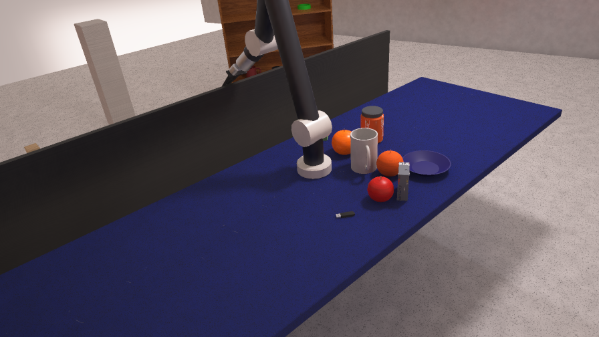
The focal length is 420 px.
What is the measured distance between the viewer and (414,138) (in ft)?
4.671

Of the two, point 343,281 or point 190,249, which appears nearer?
point 343,281

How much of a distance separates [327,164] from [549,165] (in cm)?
165.5

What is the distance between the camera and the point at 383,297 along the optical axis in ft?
5.278

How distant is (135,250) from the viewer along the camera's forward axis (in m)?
1.042

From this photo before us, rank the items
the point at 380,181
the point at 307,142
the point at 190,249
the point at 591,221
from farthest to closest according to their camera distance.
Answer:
1. the point at 591,221
2. the point at 307,142
3. the point at 380,181
4. the point at 190,249

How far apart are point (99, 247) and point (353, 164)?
732 mm

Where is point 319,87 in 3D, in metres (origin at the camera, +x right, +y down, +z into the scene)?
(0.087, -0.347, 1.788)

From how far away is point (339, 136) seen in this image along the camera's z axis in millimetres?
1327

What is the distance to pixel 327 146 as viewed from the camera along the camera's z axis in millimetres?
1423

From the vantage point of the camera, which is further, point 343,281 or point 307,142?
point 307,142

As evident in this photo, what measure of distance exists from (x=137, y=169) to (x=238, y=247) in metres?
0.539

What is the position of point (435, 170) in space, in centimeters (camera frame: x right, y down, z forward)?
(40.3, 0.5, 124.0)

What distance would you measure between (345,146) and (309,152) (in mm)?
147

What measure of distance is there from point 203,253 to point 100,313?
24.9 centimetres

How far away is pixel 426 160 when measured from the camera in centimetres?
128.9

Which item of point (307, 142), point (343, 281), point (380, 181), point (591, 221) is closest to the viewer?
point (343, 281)

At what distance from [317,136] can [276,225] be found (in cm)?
28.5

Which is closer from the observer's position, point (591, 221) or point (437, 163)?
point (437, 163)

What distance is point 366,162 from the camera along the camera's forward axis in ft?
4.064

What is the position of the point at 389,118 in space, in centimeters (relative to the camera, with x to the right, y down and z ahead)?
(33.8, -18.7, 157.3)

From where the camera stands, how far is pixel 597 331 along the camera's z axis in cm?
141.6

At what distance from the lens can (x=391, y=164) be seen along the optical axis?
46.93 inches
